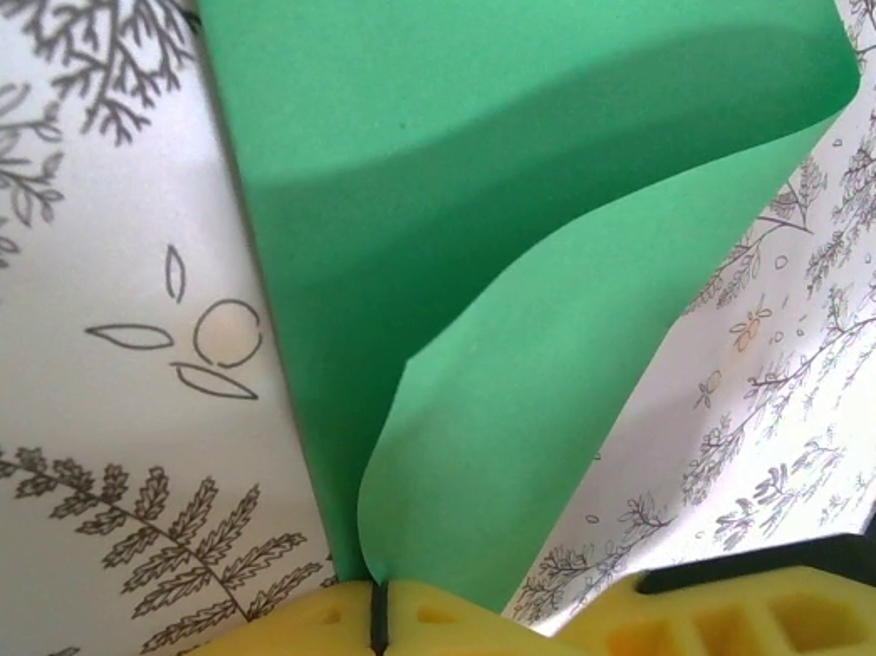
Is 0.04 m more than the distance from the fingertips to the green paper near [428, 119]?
no
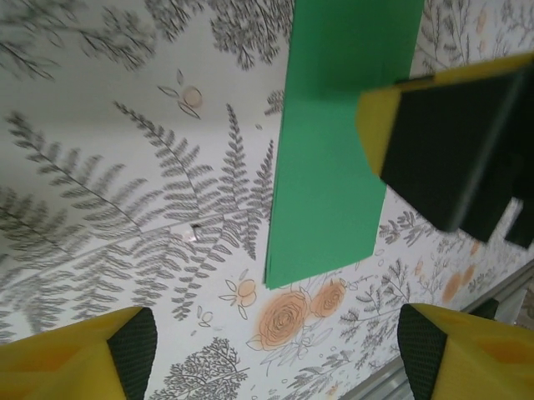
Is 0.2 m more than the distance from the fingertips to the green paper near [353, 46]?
yes
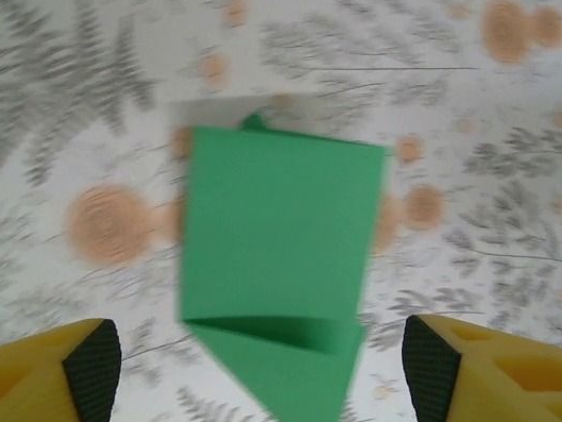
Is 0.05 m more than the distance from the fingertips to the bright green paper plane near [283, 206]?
no
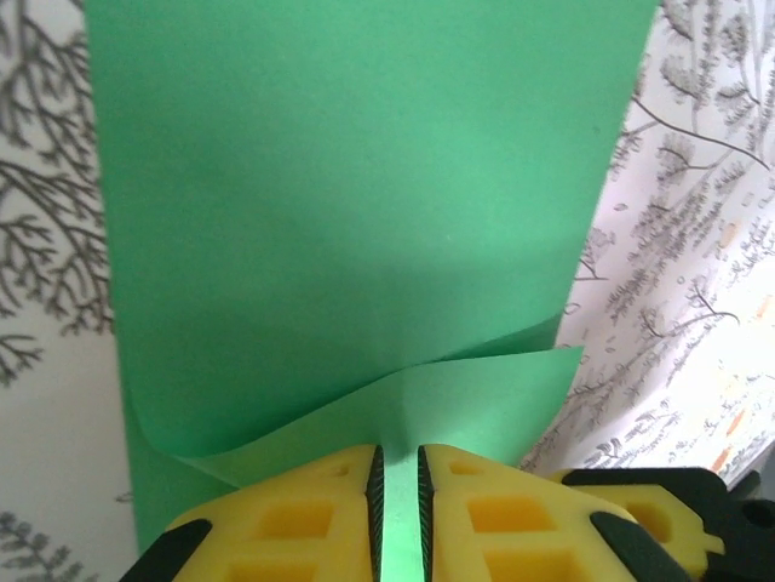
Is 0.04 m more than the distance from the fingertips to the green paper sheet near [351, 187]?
no
